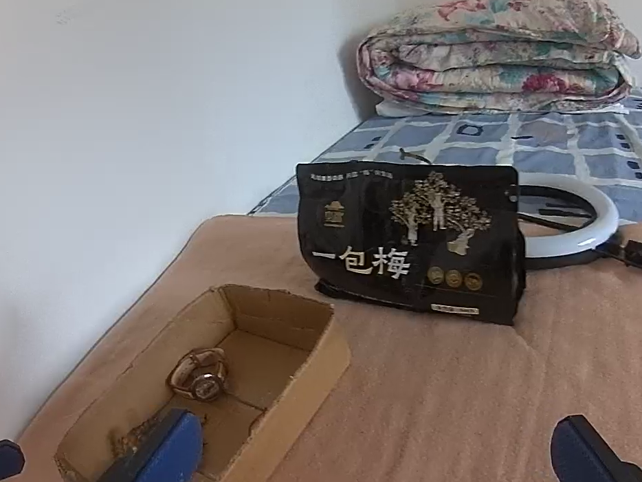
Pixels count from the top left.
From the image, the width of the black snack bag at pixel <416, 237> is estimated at 143 millimetres.
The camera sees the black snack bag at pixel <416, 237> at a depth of 403 millimetres.
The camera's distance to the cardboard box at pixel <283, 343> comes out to 428 millimetres.
